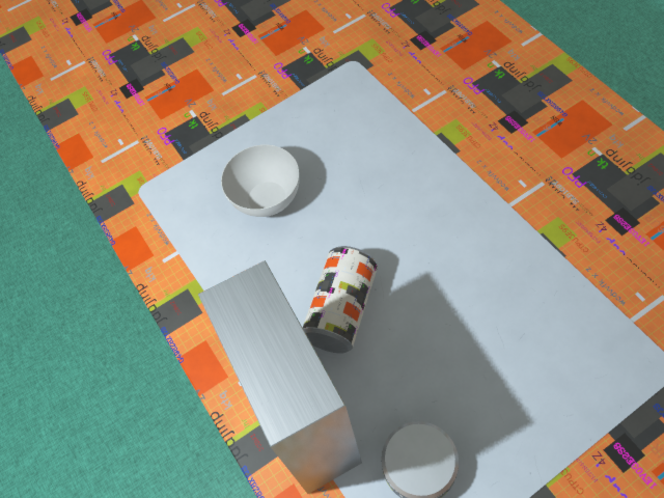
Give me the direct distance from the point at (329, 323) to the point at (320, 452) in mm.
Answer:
182 millimetres.
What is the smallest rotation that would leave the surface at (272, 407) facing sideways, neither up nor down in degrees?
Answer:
90 deg.
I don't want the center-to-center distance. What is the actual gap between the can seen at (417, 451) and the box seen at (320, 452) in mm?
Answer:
23 millimetres.
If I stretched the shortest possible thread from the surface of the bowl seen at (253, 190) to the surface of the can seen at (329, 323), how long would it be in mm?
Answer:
95 millimetres.
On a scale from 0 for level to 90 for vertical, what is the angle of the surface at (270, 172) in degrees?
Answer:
49 deg.
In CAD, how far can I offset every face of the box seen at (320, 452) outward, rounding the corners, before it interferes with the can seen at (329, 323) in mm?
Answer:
9 millimetres.
